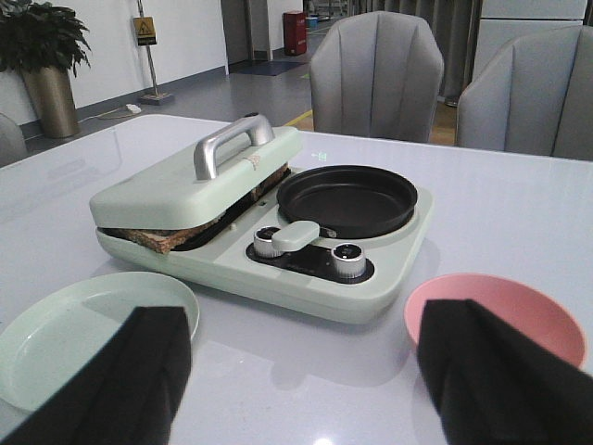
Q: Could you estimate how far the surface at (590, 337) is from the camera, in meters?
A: 0.423 meters
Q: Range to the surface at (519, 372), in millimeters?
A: 77 millimeters
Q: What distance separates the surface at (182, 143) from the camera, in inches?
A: 38.1 inches
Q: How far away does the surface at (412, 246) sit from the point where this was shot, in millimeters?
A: 465 millimeters
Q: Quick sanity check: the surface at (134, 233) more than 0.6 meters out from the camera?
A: no
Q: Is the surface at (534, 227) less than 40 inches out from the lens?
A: yes
